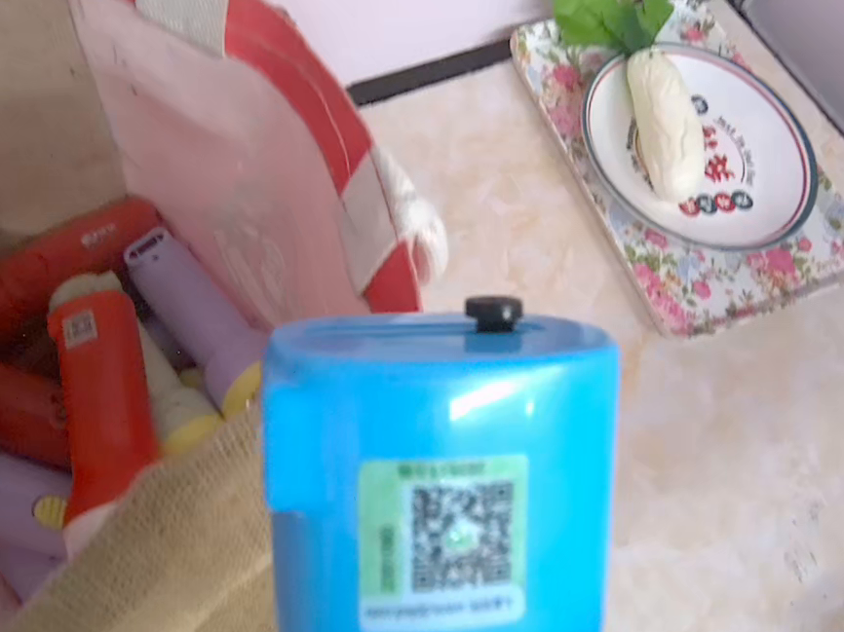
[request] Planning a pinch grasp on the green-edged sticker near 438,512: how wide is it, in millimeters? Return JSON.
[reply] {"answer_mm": 16}
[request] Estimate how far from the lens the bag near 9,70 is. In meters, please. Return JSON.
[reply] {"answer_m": 0.274}
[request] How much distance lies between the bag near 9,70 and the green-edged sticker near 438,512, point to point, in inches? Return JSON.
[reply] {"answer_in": 11.8}
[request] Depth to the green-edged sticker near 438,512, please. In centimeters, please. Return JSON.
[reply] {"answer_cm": 6.2}
